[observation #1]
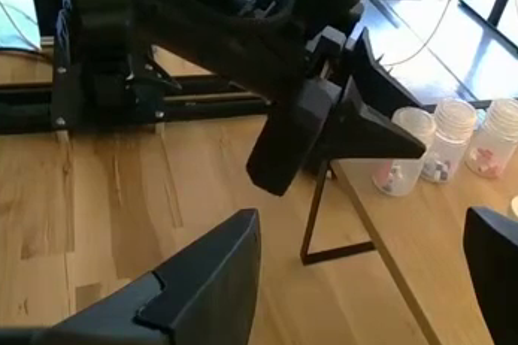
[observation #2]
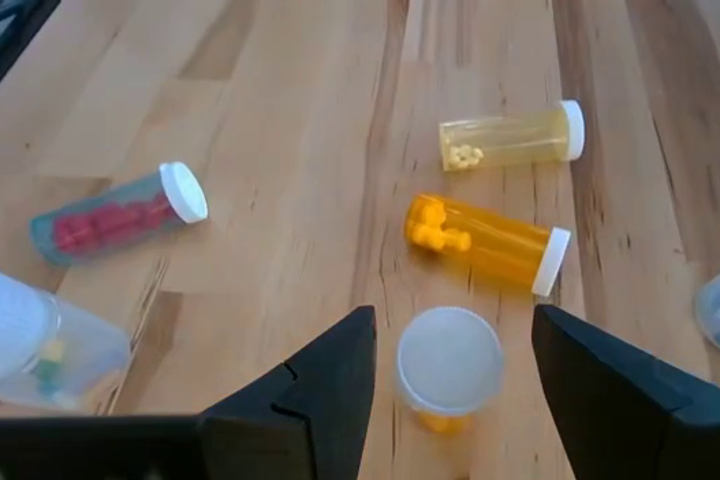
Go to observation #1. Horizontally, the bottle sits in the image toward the right.
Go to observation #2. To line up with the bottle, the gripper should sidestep right.
